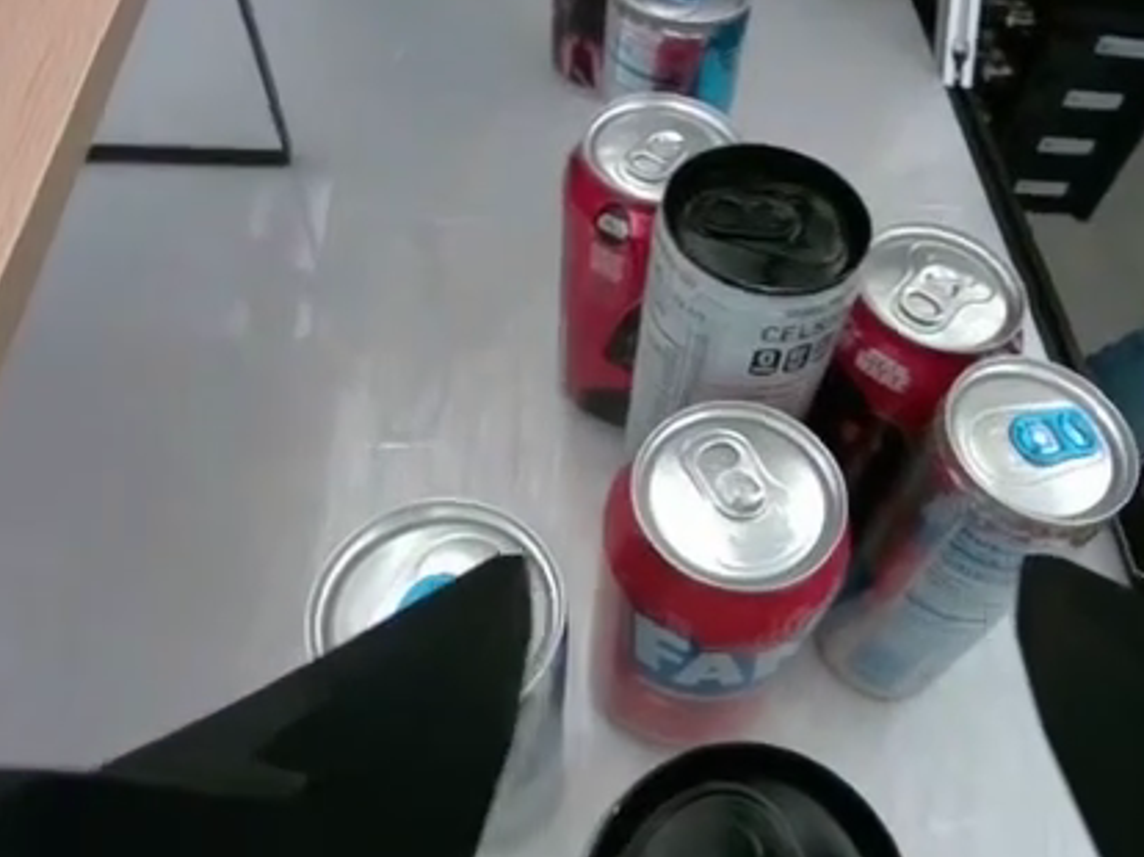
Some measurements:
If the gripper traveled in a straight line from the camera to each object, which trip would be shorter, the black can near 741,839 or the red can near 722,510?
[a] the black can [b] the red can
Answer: [a] the black can
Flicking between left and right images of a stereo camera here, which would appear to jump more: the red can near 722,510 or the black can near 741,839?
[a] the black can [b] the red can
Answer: [a] the black can
